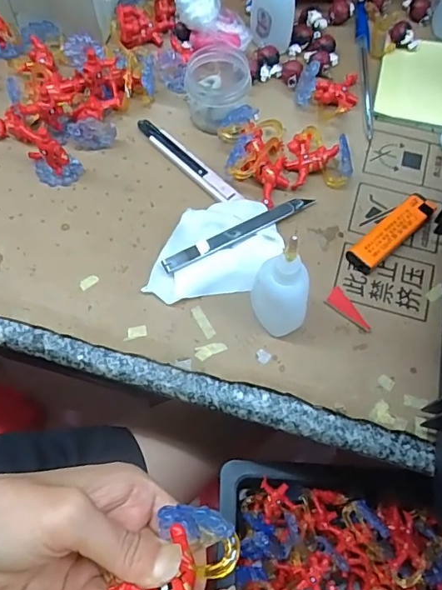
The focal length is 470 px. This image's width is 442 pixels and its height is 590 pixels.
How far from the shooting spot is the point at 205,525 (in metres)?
0.201

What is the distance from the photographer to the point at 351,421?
32.9 centimetres

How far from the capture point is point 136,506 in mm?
219

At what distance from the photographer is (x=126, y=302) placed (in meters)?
0.353

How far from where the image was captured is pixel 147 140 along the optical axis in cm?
42.0

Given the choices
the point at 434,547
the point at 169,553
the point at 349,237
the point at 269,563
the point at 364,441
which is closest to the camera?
the point at 169,553

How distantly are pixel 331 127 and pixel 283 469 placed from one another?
0.326 m

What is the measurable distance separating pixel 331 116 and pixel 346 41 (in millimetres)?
96

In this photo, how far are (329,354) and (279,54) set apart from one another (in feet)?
0.947

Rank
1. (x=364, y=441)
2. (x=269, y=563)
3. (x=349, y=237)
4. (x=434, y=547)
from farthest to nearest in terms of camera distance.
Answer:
(x=269, y=563) → (x=434, y=547) → (x=349, y=237) → (x=364, y=441)

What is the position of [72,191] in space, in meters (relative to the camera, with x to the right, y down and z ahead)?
(-0.125, -0.087, 0.400)

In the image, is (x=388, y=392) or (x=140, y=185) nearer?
(x=388, y=392)

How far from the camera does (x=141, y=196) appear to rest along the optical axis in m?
0.396

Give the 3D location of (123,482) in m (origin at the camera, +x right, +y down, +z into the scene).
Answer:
(-0.046, 0.089, 0.219)

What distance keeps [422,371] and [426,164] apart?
0.615ft

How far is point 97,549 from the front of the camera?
17.8cm

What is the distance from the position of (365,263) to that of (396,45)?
0.797ft

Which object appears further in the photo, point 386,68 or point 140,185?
point 386,68

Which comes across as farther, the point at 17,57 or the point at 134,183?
the point at 17,57

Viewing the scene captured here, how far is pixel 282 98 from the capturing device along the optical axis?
44.8 cm

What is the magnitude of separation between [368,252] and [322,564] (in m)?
0.295

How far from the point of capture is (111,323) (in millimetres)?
347

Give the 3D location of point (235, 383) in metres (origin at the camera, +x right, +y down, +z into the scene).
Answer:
(0.010, 0.064, 0.338)
